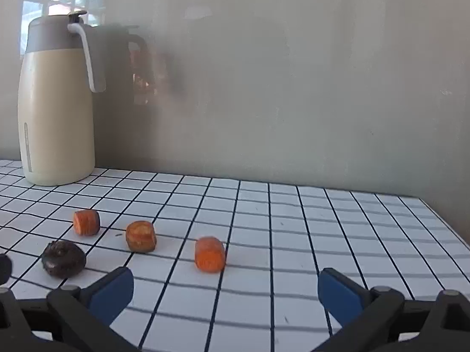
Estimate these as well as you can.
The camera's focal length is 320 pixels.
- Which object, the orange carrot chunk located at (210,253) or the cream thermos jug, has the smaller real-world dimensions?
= orange carrot chunk
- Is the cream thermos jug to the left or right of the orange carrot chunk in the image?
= left
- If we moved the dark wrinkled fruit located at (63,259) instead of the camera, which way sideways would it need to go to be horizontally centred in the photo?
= right
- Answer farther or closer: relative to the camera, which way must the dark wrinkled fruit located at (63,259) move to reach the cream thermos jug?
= farther
